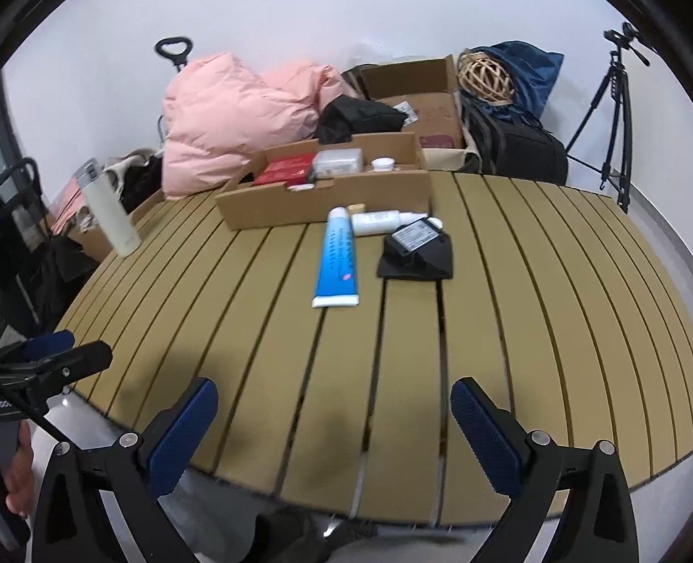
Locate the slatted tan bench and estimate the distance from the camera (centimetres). (499,317), 23.8 cm
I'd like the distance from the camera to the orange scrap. I don't see any orange scrap in this image.
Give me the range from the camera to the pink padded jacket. 46.3 cm
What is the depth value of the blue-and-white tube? 30.1 cm
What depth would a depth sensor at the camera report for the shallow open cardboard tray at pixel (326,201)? 35.4 cm
